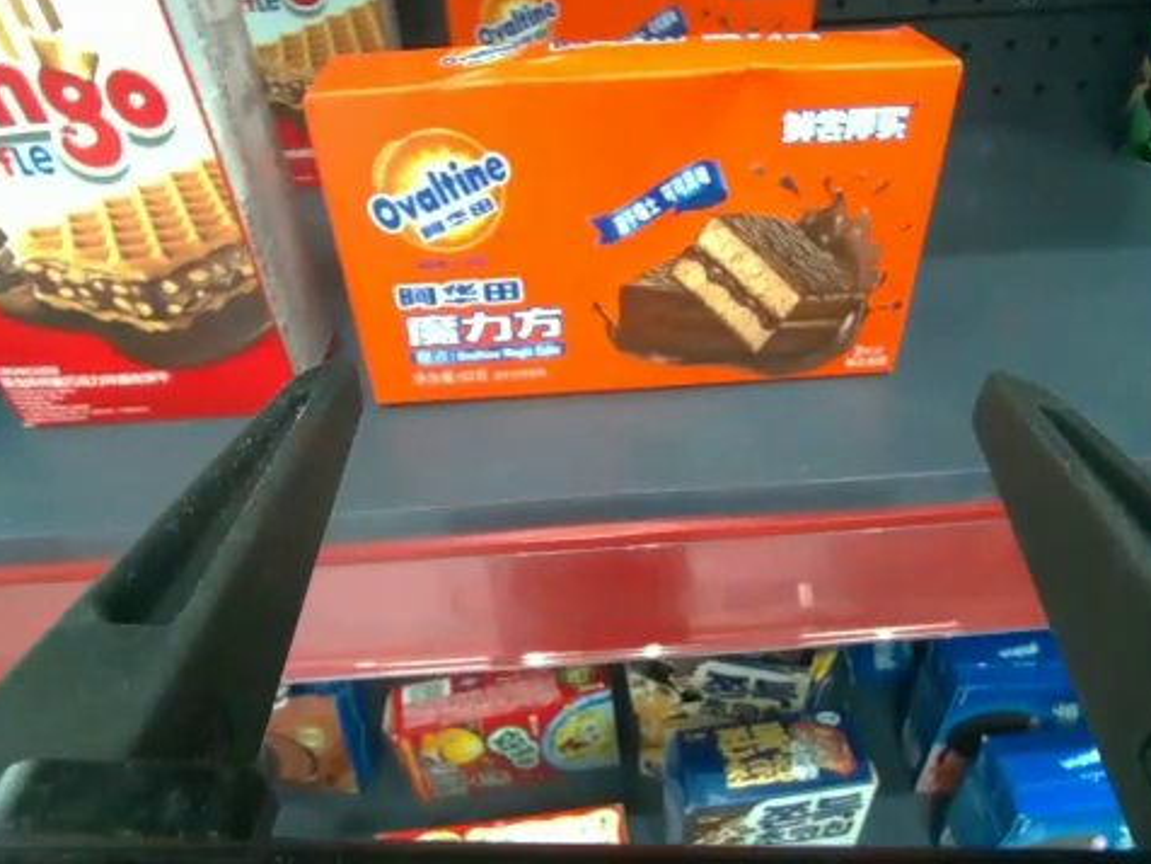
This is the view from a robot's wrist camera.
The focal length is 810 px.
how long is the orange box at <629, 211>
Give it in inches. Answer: 6.3 in.
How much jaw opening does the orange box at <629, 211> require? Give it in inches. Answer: 3.7 in.
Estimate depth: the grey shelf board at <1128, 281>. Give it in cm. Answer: 31.2 cm.
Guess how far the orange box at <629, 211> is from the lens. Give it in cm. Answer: 21.2 cm.
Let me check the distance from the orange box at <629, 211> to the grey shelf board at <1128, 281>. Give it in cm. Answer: 22.1 cm.
